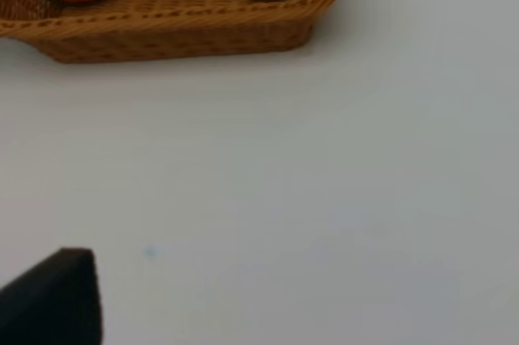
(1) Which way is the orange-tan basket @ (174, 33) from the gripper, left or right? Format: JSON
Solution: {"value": "left"}
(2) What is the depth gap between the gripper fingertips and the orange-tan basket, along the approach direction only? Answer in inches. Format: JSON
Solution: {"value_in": 15.9}
